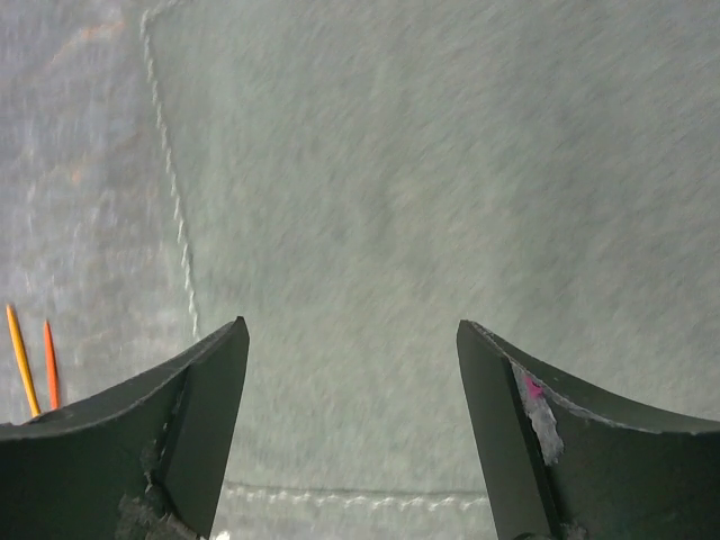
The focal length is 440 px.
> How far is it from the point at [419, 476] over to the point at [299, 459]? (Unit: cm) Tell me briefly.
Straight-line distance, the point at [419, 476] to the point at [299, 459]: 10 cm.
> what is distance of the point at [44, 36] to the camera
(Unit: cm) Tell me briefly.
From where the picture was taken, the point at [44, 36] is about 48 cm away.
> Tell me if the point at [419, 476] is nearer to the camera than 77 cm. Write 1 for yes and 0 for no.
1
